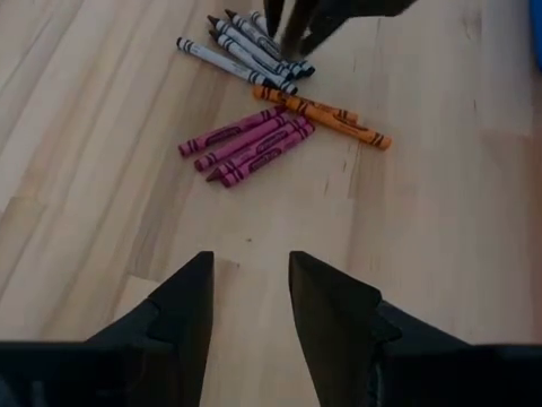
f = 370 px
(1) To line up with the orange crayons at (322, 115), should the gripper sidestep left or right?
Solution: right
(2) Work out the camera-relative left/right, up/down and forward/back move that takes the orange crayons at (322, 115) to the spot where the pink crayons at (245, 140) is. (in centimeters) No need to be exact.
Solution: left by 6 centimetres; down by 2 centimetres; back by 1 centimetre
